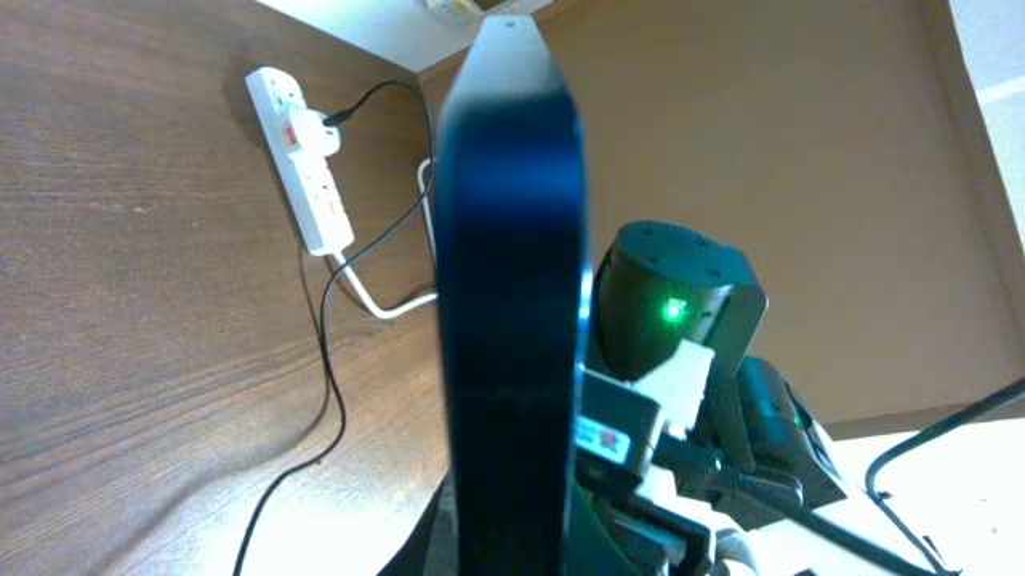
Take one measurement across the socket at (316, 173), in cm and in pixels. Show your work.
True span ~ 20.6 cm
Opposite edges: (277, 69), (344, 247)
Span in pixels = sqrt((344 - 277)**2 + (247 - 69)**2) = 190 px
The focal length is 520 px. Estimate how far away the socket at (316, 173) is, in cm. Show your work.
Depth = focal length * true span / span in pixels = 520 * 20.6 / 190 = 56.4 cm
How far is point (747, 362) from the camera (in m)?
0.294
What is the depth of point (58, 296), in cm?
33.1
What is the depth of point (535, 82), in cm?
5.4
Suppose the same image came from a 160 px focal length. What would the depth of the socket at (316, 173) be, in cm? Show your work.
Depth = focal length * true span / span in pixels = 160 * 20.6 / 190 = 17.3 cm
